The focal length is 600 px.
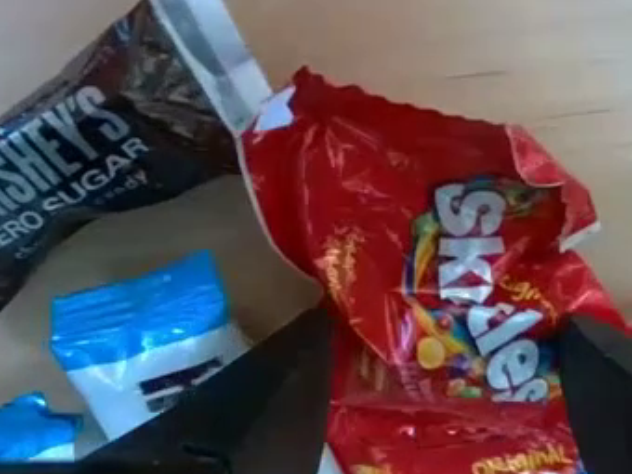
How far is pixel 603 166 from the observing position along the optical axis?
113mm

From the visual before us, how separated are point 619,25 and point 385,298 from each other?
0.219 ft

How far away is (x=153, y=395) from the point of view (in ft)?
0.35

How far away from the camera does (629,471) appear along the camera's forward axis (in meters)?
0.07

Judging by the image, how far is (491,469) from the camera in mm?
119

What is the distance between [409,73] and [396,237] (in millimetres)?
32

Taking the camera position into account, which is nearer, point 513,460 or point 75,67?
point 75,67

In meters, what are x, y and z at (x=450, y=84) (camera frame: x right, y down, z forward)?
(0.025, -0.028, 0.109)

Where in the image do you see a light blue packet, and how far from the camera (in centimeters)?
(145, 329), 10.4 centimeters

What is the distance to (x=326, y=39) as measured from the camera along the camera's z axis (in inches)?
4.22

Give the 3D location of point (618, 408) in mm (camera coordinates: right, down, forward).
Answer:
(41, 23, 77)

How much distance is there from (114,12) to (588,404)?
0.328 feet

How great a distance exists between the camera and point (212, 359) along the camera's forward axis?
10.6 centimetres

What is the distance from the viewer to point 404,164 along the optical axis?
0.10 metres

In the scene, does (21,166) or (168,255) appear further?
(168,255)

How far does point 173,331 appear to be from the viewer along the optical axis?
10.3 centimetres

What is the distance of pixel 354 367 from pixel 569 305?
40 millimetres
